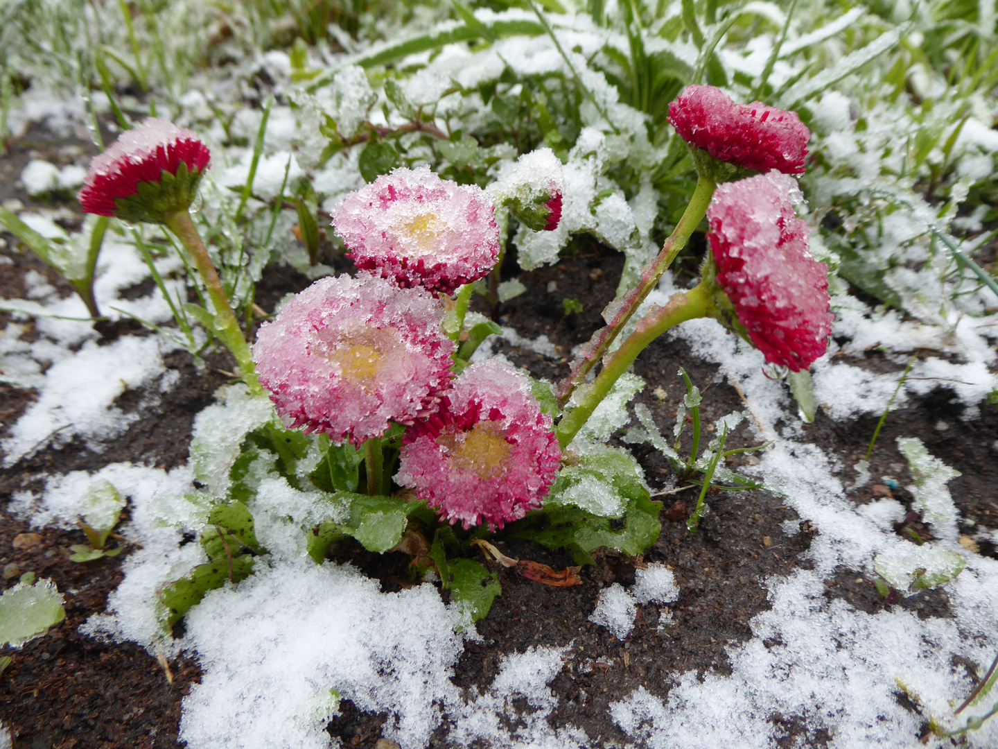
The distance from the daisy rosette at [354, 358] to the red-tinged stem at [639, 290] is 69 millimeters.
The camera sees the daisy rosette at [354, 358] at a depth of 136 millimeters.
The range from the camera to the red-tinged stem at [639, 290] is 166 millimeters.
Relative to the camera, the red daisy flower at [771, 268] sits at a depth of 126 millimeters.
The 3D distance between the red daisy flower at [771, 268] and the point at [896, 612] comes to 113 millimeters.
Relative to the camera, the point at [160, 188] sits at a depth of 163 millimeters.
